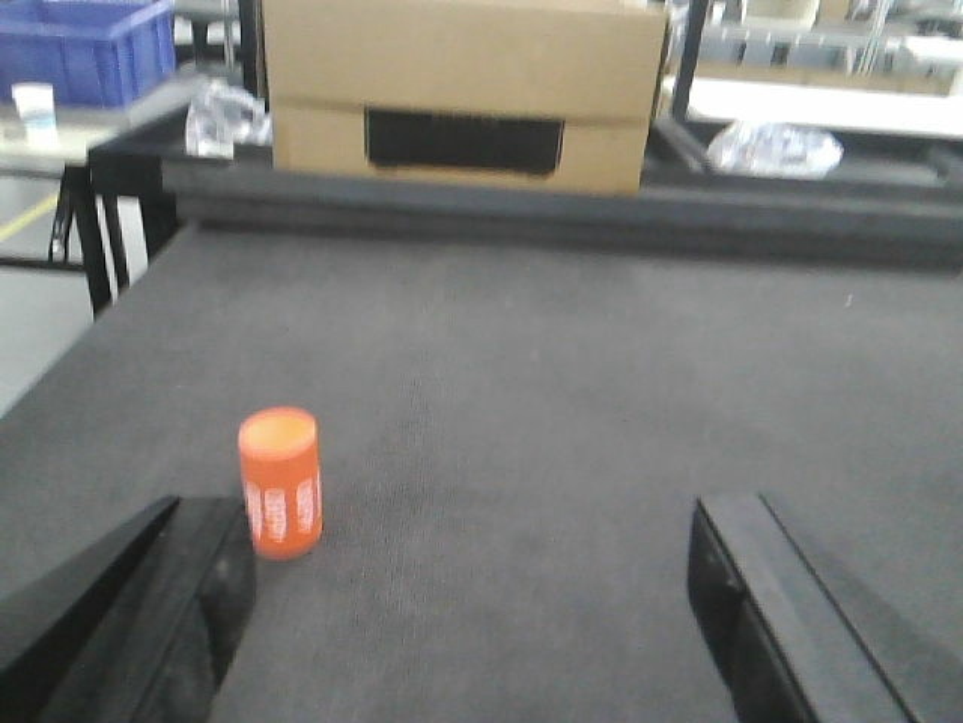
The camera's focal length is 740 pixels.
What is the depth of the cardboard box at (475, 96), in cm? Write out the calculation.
Real span ~ 45.4 cm
Edge pixels: (271, 96), (655, 96)
Apparent span = 655 - 271 = 384 px
Distance = focal length * real span / apparent span = 740 * 45.4 / 384 = 87.5 cm
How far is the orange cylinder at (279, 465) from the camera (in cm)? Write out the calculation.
Real span ~ 9.3 cm
Edge pixels: (276, 409), (286, 557)
Apparent span = sqrt((286 - 276)**2 + (557 - 409)**2) = 148 px
Distance = focal length * real span / apparent span = 740 * 9.3 / 148 = 46.5 cm
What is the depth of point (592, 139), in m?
0.918
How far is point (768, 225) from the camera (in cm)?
94.1
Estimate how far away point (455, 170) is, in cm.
92.6
